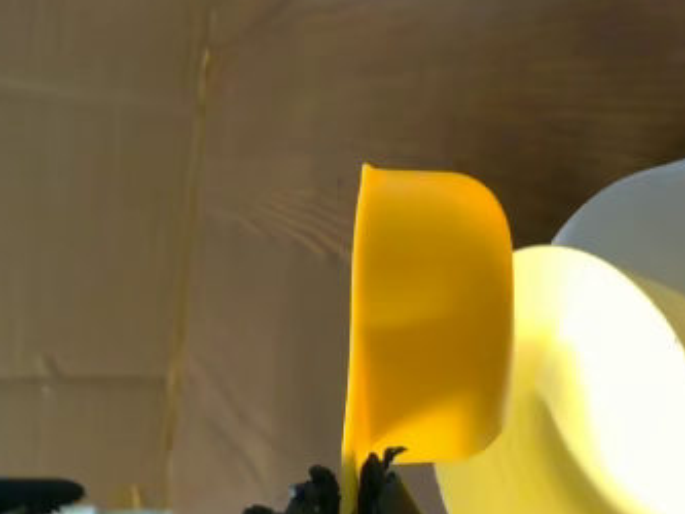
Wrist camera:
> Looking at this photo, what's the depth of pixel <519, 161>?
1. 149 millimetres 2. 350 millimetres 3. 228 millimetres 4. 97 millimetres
2. 350 millimetres
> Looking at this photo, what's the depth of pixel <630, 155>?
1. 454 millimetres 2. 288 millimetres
2. 288 millimetres
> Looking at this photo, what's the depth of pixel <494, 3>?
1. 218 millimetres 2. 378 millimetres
2. 378 millimetres
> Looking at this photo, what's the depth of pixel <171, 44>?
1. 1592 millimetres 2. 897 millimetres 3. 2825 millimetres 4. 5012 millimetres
2. 897 millimetres
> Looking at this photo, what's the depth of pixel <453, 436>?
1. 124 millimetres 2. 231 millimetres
1. 124 millimetres
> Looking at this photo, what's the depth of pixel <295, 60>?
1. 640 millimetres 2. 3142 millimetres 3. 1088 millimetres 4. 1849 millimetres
1. 640 millimetres
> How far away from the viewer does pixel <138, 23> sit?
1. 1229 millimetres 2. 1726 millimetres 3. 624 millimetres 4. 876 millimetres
4. 876 millimetres
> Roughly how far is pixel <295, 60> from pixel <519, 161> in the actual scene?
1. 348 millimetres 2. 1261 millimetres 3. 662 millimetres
1. 348 millimetres
